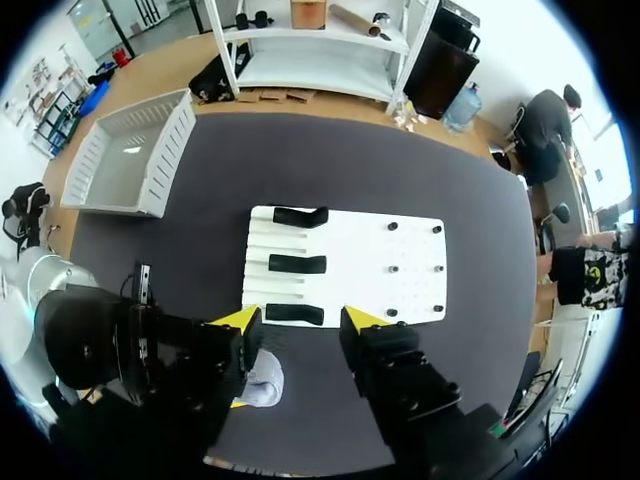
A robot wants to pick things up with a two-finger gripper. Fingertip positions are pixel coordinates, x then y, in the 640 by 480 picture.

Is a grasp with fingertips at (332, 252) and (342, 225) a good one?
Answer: No

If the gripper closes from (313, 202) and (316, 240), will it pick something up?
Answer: Yes

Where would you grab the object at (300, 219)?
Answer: [[269, 219], [331, 223]]

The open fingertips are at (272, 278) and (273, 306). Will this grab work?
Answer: No

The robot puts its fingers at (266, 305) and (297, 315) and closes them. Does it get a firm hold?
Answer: No

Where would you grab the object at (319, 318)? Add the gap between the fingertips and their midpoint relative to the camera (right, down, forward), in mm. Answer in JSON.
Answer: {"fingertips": [[293, 327], [295, 294]], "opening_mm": 42, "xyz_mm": [-16, 96, 249]}

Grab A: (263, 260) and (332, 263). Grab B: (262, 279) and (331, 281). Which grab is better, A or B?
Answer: A

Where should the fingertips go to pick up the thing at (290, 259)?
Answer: [[296, 282], [298, 249]]

